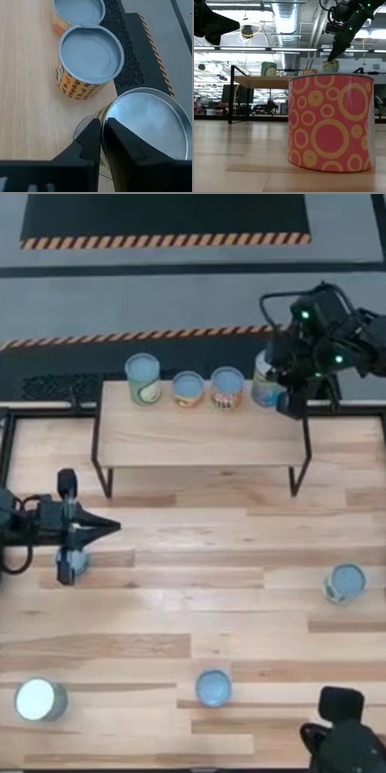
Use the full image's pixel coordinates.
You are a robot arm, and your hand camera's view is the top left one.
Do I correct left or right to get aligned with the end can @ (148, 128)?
right
